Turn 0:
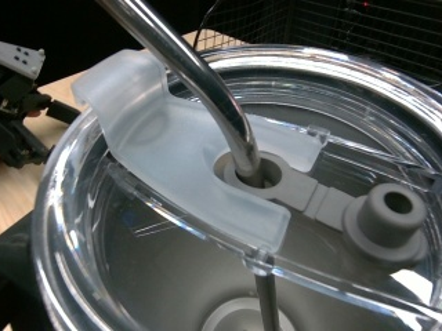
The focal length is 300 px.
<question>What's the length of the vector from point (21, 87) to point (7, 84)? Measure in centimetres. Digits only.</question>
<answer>1.2</answer>
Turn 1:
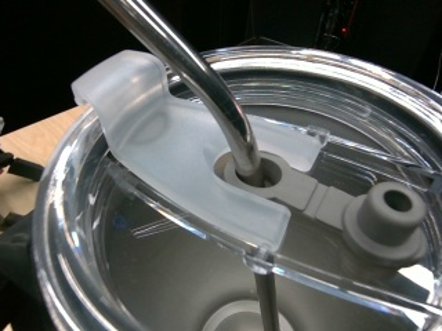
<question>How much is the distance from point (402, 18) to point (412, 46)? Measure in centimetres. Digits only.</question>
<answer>14.2</answer>
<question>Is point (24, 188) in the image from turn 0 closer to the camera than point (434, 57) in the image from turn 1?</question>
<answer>yep</answer>
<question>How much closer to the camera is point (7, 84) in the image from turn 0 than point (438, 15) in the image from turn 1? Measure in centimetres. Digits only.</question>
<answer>102.3</answer>
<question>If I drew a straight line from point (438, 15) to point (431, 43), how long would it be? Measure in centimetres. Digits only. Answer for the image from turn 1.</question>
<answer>12.9</answer>
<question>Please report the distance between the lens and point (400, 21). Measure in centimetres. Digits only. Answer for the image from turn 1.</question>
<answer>144.4</answer>
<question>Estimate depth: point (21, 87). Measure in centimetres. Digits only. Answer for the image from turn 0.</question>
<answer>31.1</answer>
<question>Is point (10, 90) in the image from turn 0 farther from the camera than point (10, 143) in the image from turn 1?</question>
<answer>nope</answer>
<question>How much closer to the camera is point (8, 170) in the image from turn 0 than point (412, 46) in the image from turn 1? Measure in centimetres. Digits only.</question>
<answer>108.7</answer>
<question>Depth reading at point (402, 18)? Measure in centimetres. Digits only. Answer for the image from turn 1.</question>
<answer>143.0</answer>
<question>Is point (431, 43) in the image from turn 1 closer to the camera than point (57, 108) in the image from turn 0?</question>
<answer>nope</answer>
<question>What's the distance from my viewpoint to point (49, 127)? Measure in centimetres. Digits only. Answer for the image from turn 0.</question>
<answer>42.4</answer>
